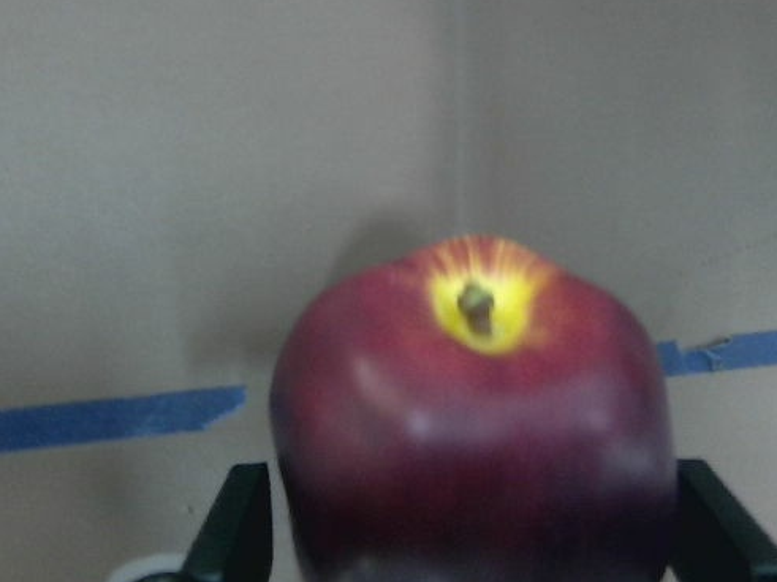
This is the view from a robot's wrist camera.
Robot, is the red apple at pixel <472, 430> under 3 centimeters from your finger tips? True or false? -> false
